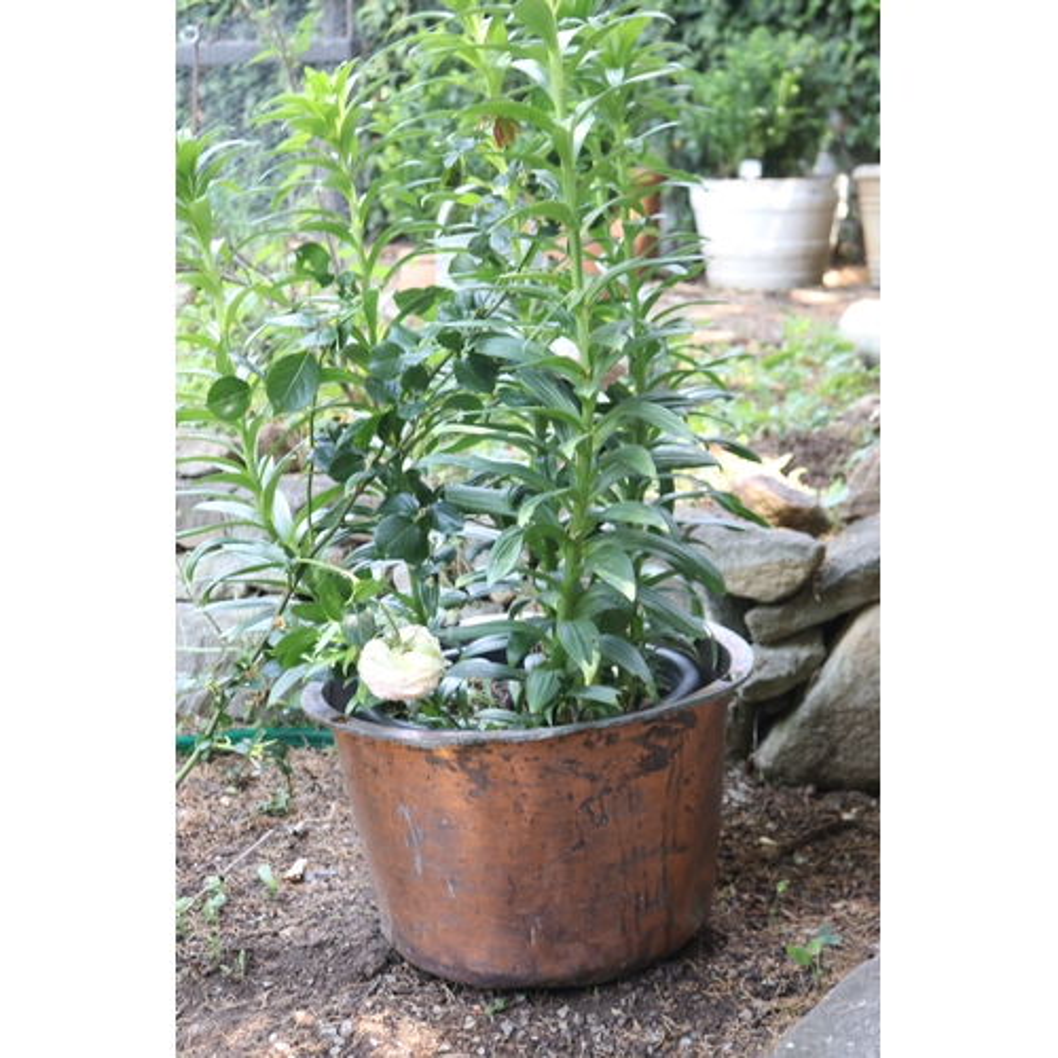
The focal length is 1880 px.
How far does the camera sit from the potted plant at pixel <762, 161>? 16.2 ft
Size comparison between the copper pot rim at pixel <549, 733> and the potted plant at pixel <762, 161>, please. Which is bigger? the potted plant
the depth at the white ceramic planter at pixel <764, 231>? 15.2 ft
Between the copper pot rim at pixel <549, 733> and the white ceramic planter at pixel <764, 231>, what's the distance? 9.5 ft
Is the large rock at pixel <834, 718> nearer to the camera than the copper pot rim at pixel <549, 733>, or the other way round? the copper pot rim
